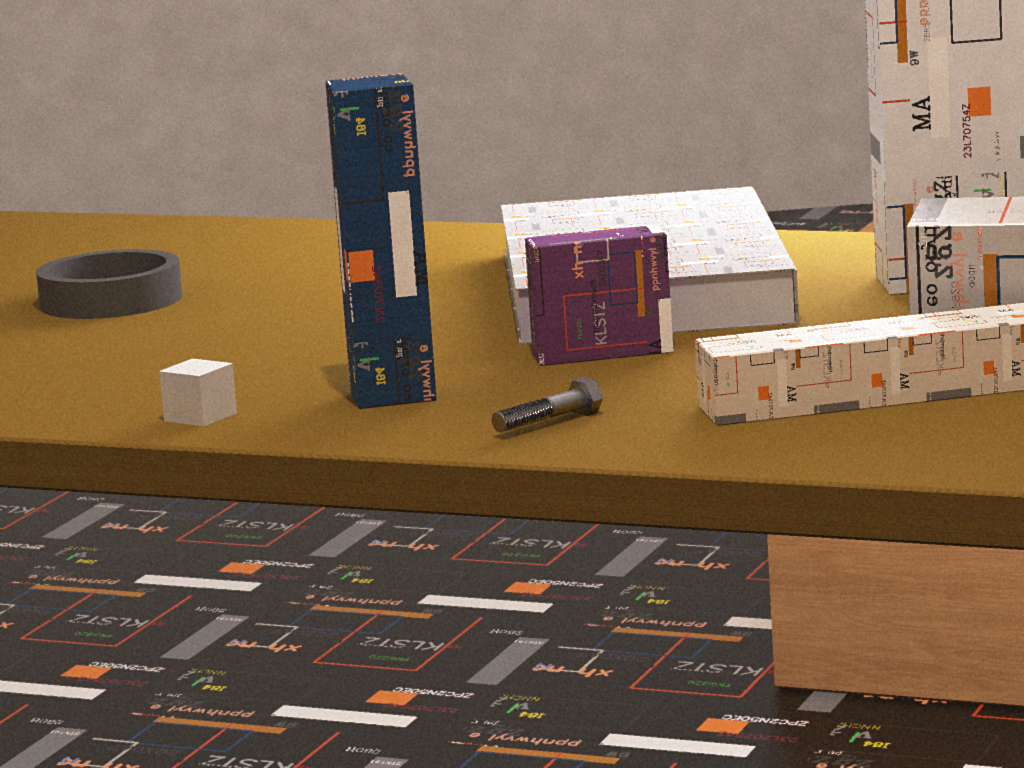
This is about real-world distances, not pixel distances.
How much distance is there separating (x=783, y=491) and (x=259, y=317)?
0.522m

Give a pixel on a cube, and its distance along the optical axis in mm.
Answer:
[198,392], 1926 mm

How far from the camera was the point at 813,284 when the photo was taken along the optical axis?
2161 millimetres

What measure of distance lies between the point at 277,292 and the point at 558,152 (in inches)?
129.89

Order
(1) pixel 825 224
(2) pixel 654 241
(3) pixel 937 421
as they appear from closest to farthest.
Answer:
(3) pixel 937 421
(2) pixel 654 241
(1) pixel 825 224

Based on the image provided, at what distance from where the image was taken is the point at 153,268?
7.441ft

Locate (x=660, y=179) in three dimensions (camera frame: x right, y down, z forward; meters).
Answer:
(0.238, -0.328, 5.537)

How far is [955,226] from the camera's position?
76.03 inches

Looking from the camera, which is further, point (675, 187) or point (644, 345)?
point (675, 187)

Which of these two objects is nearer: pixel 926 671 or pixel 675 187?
pixel 926 671

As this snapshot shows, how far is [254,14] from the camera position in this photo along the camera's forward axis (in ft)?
17.815

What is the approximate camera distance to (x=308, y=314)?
2173mm

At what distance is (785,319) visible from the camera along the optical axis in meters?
2.067

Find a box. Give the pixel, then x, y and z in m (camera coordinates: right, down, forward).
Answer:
(381,240), at (-0.073, -0.080, 1.921)

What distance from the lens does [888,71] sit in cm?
208.5

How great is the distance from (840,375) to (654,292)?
178mm

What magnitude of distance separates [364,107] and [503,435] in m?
0.198

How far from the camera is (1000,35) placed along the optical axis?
2084mm

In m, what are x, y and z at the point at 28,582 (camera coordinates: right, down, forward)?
(-0.547, 0.224, 3.909)
